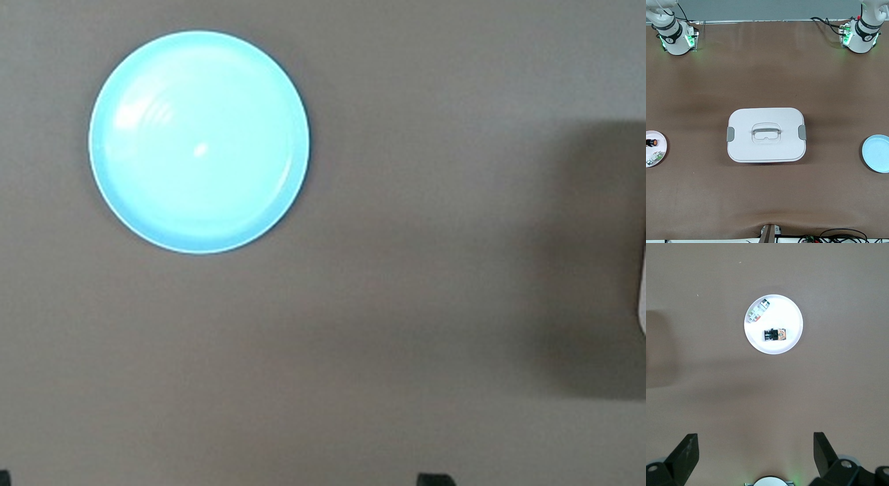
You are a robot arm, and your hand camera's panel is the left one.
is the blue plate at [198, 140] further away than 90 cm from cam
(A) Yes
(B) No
(B) No
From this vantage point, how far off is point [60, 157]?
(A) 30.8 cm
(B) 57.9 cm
(B) 57.9 cm
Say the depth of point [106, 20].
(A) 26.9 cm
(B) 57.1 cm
(B) 57.1 cm
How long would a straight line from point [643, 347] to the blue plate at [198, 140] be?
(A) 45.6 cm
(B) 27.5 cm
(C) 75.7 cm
(A) 45.6 cm
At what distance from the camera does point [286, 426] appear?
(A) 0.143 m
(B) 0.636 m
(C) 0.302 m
(B) 0.636 m
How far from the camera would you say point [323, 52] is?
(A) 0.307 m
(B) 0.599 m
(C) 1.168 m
(B) 0.599 m
